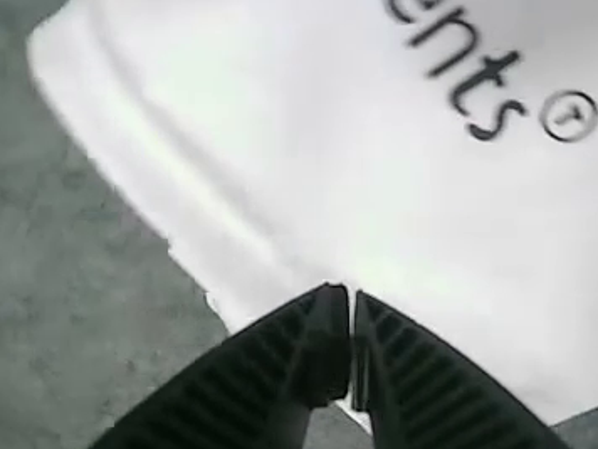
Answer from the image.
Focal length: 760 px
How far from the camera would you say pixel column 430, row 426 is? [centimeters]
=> Looks like 10 cm.
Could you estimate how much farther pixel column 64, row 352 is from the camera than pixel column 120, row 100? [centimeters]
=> 4 cm.
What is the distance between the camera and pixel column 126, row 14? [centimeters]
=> Roughly 18 cm from the viewpoint.
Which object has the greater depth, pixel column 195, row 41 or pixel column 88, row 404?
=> Pixel column 88, row 404, I'd say.
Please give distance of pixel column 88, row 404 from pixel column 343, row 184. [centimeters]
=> Roughly 11 cm in a straight line.
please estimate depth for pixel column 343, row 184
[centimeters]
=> About 19 cm.
